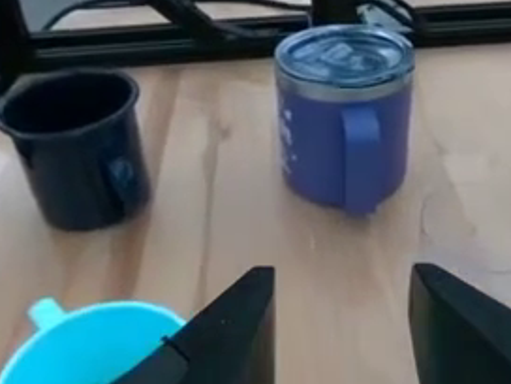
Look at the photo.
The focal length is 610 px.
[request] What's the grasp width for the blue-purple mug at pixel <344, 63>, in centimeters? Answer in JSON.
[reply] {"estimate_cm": 9.0}
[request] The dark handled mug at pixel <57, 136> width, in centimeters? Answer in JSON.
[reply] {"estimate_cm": 8.0}
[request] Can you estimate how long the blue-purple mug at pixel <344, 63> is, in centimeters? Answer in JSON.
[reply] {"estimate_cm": 14.1}
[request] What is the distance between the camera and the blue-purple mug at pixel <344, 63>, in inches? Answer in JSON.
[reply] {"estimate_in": 16.9}
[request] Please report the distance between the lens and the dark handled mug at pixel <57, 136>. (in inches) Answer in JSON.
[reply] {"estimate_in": 15.6}
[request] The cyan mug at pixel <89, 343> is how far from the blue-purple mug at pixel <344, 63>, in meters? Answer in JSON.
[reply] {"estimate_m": 0.257}
